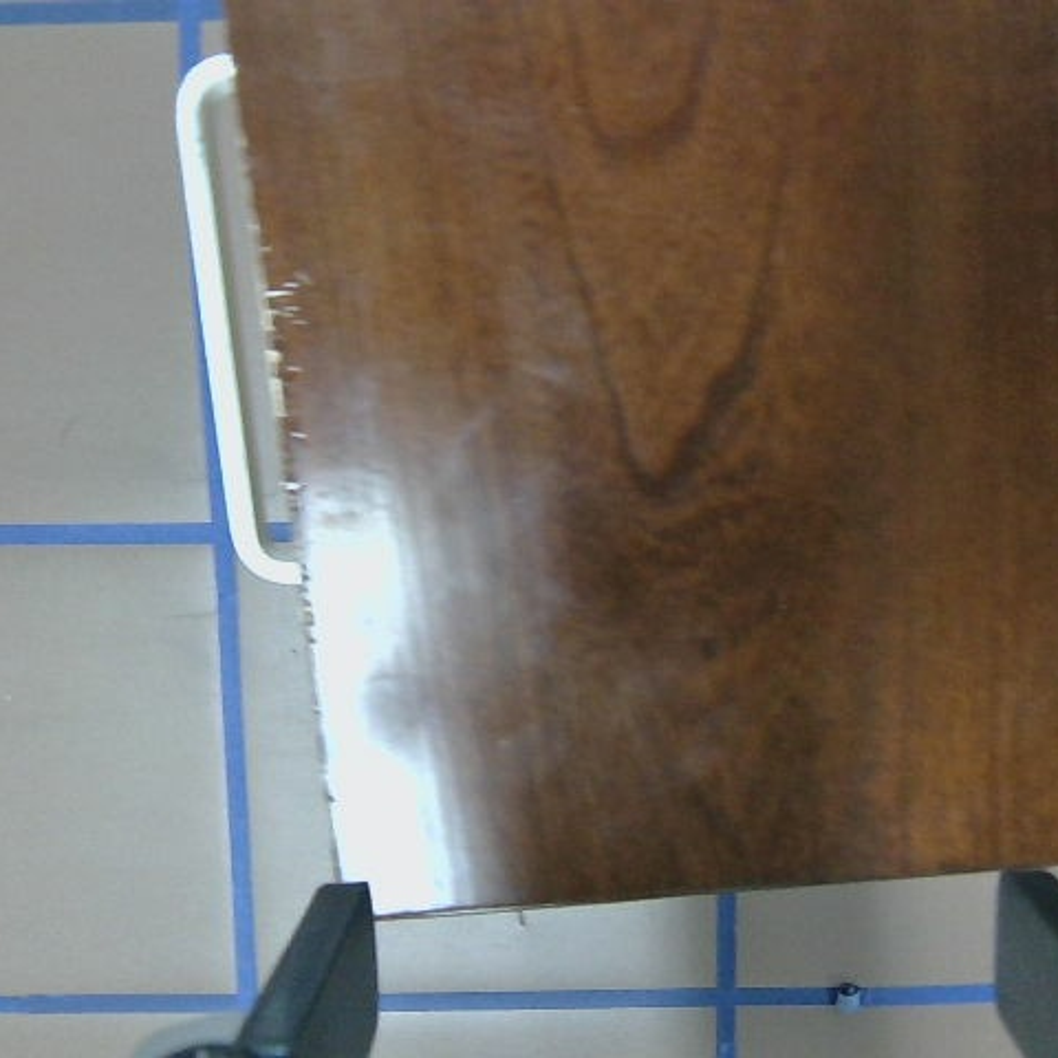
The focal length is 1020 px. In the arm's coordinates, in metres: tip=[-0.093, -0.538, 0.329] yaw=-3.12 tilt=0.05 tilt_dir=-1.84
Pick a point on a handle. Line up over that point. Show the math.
Handle: at (208, 82)
Where the gripper would land: (640, 710)
Error right in the image ≈ -0.130 m
Error up in the image ≈ 0.191 m
Image right, in the arm's axes = (cos(yaw), sin(yaw)) = (cos(-3.12), sin(-3.12)) = (-1.000, -0.022)
Image up, in the arm's axes = (-sin(yaw), cos(yaw)) = (0.022, -1.000)
Move = error right × image right + error up × image up = -0.130 × (-1.000, -0.022) + 0.191 × (0.022, -1.000) = (0.134, -0.188) m
New position = tip + move = (-0.093, -0.538) + (0.134, -0.188) = (0.041, -0.726) m
Length of the move = √(0.134² + (-0.188)²) = 0.231 m
Lined up to begin with (within 0.02 m)? 0.231 ≥ 0.02, so no
